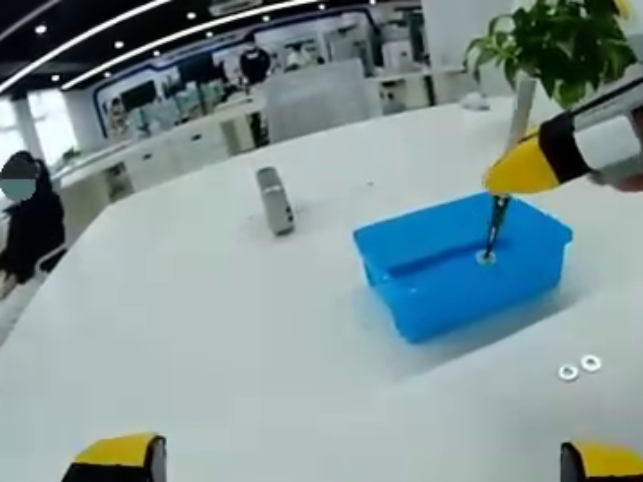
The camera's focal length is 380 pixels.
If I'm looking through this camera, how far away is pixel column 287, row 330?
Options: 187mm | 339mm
339mm

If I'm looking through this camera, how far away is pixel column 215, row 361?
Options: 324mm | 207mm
324mm

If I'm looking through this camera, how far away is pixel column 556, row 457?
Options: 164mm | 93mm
164mm

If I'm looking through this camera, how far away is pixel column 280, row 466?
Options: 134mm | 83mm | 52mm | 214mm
214mm

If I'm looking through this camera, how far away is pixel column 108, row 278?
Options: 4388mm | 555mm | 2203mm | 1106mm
555mm

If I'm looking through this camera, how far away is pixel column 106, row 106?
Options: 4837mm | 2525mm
4837mm

